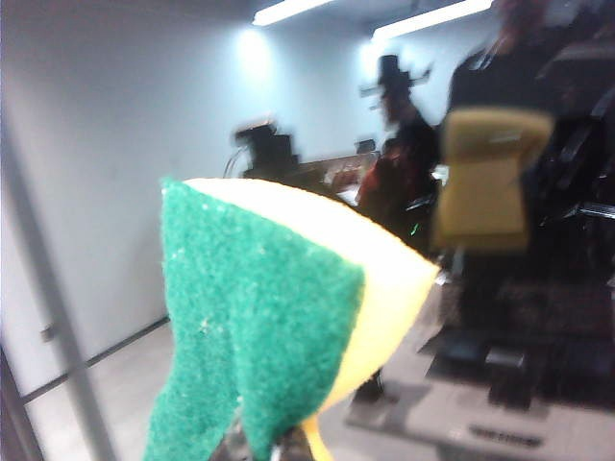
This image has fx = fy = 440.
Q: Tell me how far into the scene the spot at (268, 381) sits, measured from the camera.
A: approx. 94mm
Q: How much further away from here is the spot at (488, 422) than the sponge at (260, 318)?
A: approx. 849mm
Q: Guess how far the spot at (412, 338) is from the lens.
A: approx. 1332mm
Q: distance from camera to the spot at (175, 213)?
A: approx. 110mm
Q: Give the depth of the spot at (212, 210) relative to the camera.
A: approx. 106mm
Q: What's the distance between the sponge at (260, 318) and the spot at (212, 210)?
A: approx. 29mm
